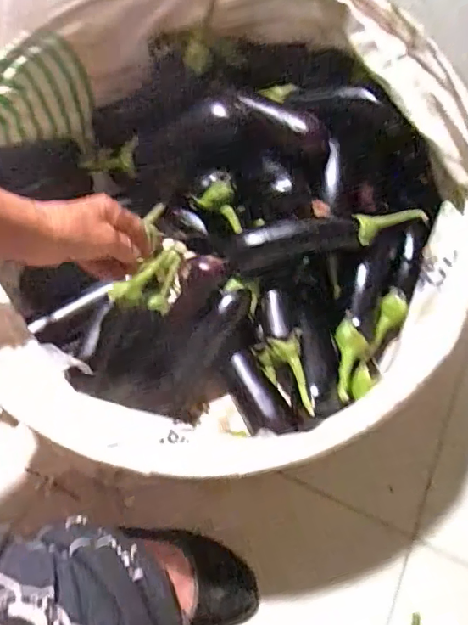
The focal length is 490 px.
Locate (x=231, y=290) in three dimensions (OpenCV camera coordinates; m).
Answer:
(-0.004, -0.027, 0.602)

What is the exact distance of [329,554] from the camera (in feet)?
1.87

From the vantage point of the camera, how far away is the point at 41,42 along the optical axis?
0.55 m

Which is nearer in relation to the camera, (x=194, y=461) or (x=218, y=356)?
(x=194, y=461)

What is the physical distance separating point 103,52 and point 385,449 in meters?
0.61

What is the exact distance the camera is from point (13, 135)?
0.62m

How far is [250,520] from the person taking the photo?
0.59m

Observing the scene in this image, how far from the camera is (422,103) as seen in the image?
53.1 centimetres

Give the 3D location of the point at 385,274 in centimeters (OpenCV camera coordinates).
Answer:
(19.5, -4.8, 62.4)

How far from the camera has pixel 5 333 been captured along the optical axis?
45.5 centimetres

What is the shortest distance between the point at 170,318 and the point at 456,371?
0.37m

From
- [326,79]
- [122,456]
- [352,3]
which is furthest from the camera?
[326,79]

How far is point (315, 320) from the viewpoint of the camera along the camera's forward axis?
642 millimetres

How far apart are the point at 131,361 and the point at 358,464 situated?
310 mm

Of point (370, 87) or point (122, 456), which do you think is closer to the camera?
point (122, 456)

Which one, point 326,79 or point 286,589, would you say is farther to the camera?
point 326,79

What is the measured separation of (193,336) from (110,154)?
293 mm

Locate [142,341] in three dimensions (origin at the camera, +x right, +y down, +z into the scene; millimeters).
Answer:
(-115, 37, 610)

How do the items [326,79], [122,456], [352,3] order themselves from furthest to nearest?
[326,79]
[352,3]
[122,456]

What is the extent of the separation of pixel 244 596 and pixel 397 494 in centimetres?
21.3

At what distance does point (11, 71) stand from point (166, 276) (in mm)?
298

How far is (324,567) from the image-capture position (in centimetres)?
56.5

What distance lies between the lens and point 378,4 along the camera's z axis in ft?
1.75
